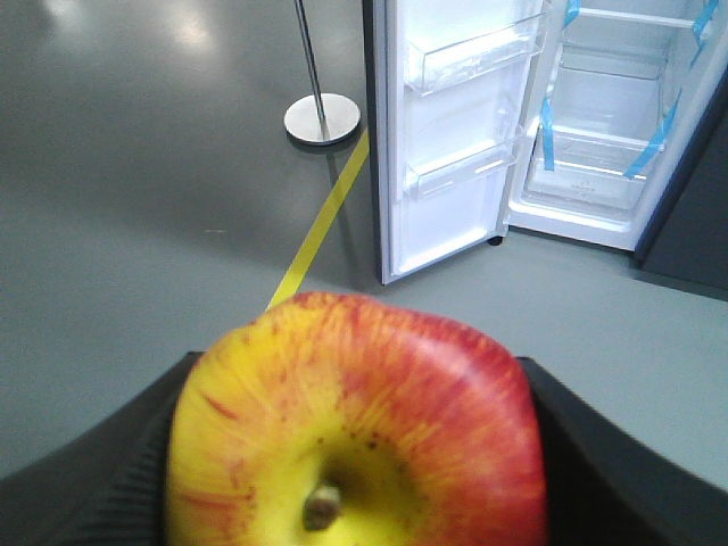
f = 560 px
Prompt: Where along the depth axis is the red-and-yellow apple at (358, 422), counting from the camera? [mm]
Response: 88mm.

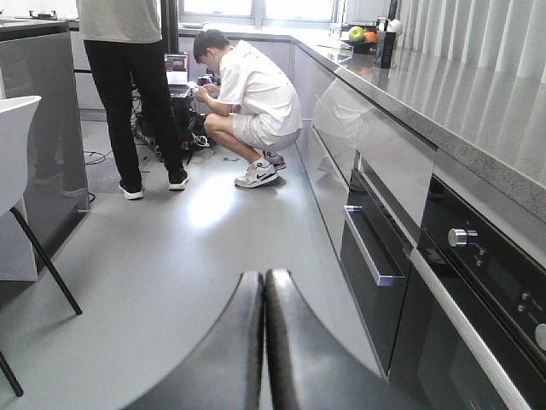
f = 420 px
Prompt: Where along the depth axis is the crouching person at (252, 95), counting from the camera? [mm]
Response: 2282mm.

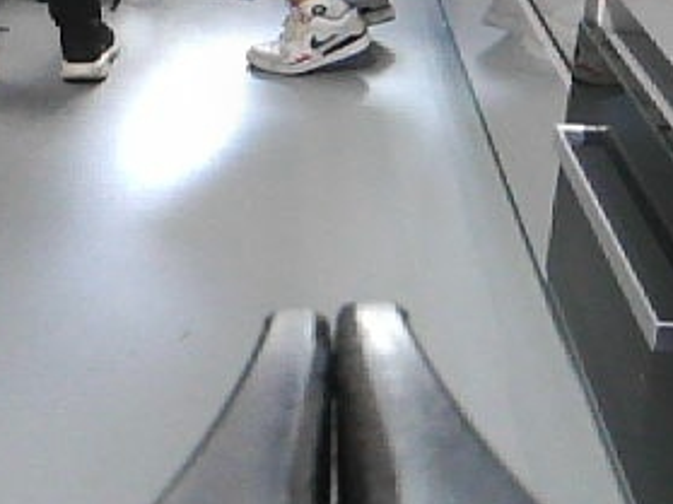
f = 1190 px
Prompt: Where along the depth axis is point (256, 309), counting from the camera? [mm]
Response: 1850mm.

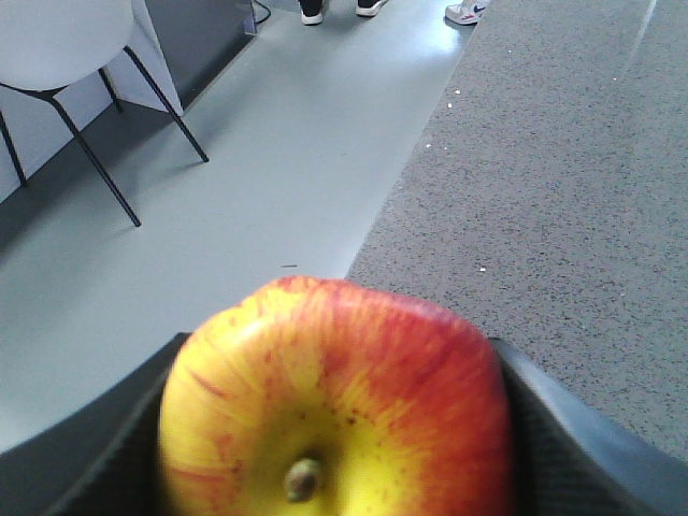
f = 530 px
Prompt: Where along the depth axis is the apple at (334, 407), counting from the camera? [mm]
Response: 88mm.

